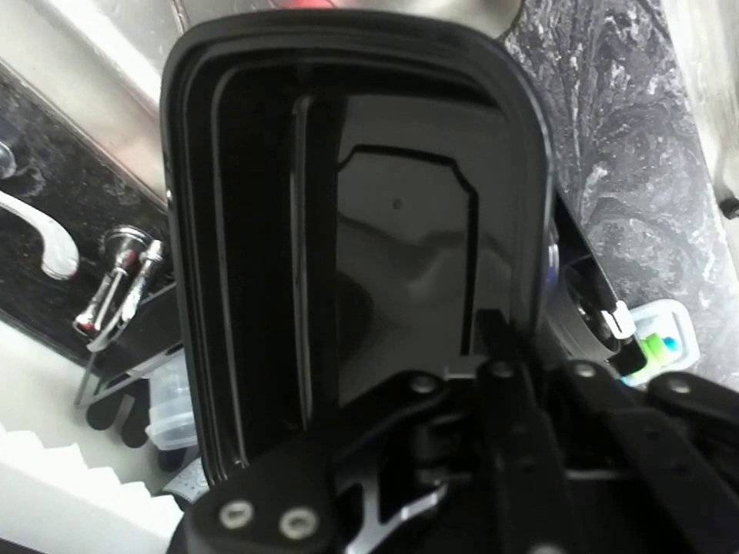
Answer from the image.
Q: Give the 3D distance separating pixel <555, 392> and pixel <87, 359>. In centimetres, please.
A: ~54.2 centimetres
Q: Could you work out the distance between pixel <158, 61> and pixel <528, 322> (centimetres)?
A: ~56.3 centimetres
Q: Which of these is closer to the viewer: pixel <548, 53> or pixel <87, 359>?
A: pixel <548, 53>
Q: how far is pixel <439, 397> from pixel <583, 55> in real life
In centimetres, please.
A: ~44.5 centimetres
Q: Depth estimate for pixel <555, 392>, please. In centimetres, please.
A: ~12.7 centimetres
